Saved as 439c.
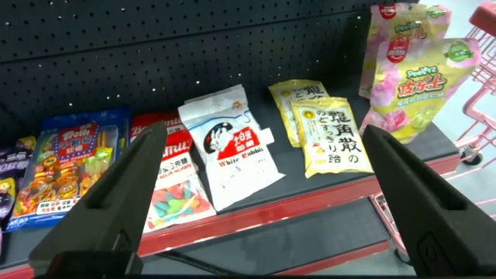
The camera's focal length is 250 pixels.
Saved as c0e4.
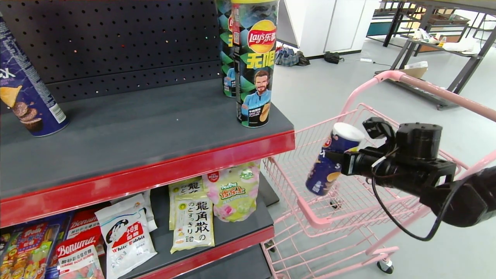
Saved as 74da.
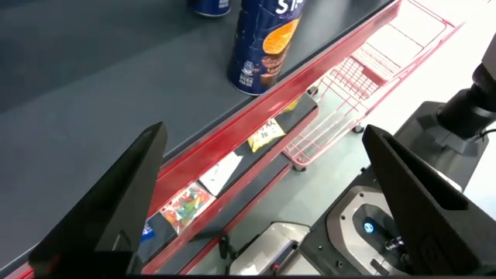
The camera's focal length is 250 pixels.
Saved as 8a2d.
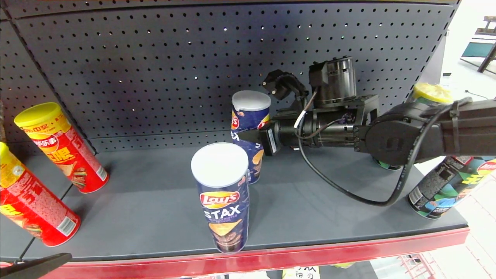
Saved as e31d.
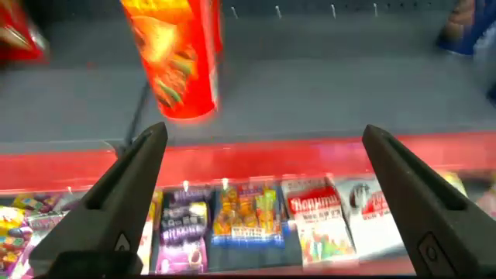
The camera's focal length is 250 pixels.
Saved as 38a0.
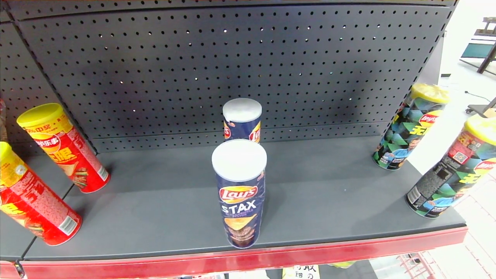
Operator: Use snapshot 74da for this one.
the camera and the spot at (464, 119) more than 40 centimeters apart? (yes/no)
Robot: Yes.
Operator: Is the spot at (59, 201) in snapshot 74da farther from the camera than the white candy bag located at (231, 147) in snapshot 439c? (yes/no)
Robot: No.
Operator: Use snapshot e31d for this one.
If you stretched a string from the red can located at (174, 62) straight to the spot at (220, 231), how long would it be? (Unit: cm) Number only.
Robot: 44.2
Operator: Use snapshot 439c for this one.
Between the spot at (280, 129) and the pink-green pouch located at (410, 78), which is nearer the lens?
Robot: pink-green pouch located at (410, 78)
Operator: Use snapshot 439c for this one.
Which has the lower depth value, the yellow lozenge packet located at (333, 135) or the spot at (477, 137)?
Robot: yellow lozenge packet located at (333, 135)
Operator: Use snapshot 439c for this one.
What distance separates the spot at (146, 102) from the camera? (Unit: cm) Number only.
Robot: 56.4
